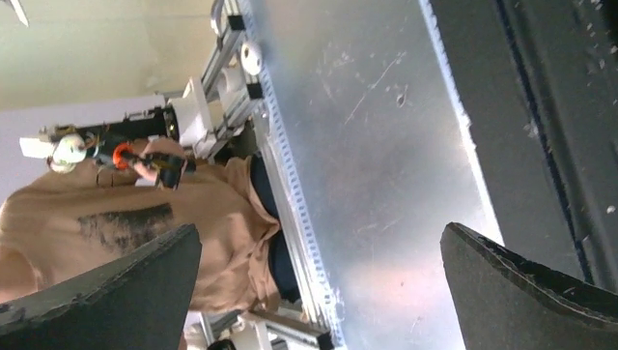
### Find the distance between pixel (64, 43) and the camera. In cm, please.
The camera is 146.5 centimeters from pixel (64, 43).

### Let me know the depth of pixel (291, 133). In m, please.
Its depth is about 0.633 meters.

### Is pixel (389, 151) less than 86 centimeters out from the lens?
yes

